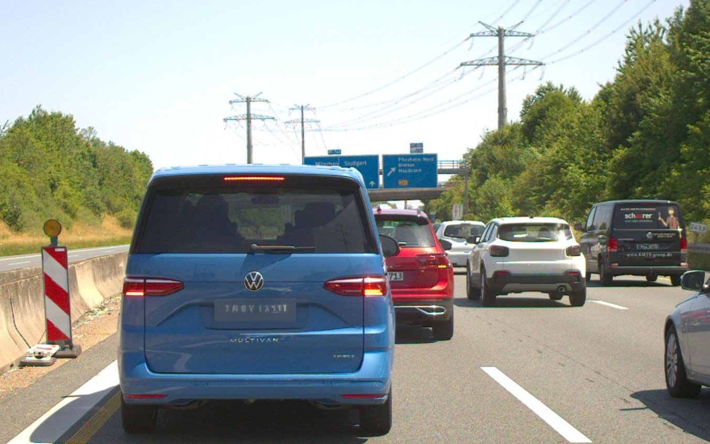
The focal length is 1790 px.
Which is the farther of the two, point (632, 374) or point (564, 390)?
point (632, 374)

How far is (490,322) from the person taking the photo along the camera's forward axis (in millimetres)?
25440

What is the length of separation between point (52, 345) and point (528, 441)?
8.29 m

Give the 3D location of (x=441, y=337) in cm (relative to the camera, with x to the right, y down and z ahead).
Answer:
(108, 142, 2218)

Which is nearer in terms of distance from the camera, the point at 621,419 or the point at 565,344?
the point at 621,419

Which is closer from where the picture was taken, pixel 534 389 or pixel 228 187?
pixel 228 187

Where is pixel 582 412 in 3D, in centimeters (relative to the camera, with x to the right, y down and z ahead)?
(177, 147, 1392)

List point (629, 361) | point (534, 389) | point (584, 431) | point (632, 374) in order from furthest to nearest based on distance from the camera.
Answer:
point (629, 361)
point (632, 374)
point (534, 389)
point (584, 431)

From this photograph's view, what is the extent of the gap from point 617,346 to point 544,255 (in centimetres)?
894

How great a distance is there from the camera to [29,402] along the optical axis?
14530 millimetres

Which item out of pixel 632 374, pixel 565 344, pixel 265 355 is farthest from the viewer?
pixel 565 344

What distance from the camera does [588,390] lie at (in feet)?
51.6

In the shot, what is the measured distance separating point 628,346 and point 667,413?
23.8 ft

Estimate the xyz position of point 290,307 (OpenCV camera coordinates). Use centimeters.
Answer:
(-42, 55, 1164)

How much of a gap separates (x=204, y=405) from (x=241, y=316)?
82 centimetres

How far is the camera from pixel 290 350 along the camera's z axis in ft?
38.2

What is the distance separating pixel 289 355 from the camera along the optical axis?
38.2 feet

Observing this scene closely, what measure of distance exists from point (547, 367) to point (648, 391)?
8.10 feet

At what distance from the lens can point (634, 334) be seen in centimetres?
2272

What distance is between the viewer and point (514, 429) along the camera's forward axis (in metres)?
12.8

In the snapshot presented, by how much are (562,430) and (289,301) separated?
2.45 m

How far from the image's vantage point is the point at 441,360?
1875 cm

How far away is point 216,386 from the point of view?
37.9 ft
